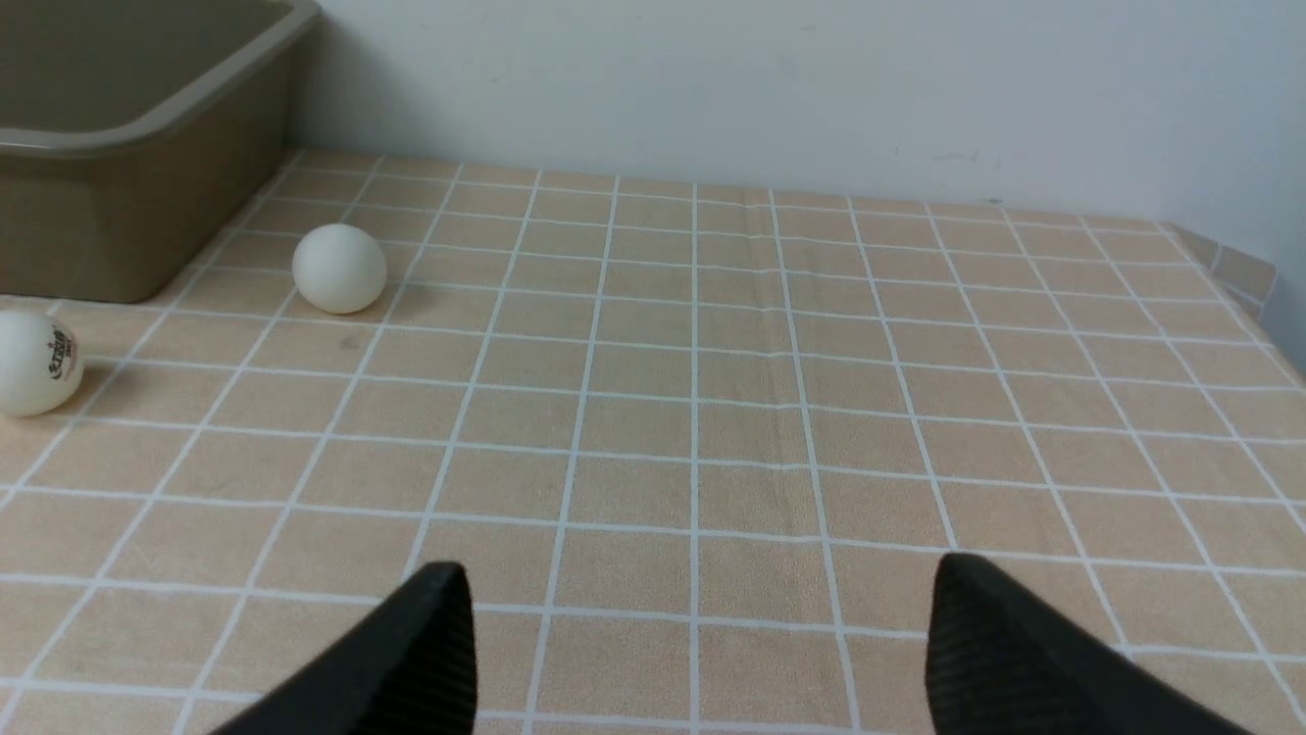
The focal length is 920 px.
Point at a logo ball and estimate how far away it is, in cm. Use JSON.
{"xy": [35, 362], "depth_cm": 34.0}
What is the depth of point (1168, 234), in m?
0.569
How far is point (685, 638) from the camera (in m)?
0.297
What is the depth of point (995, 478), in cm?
37.2
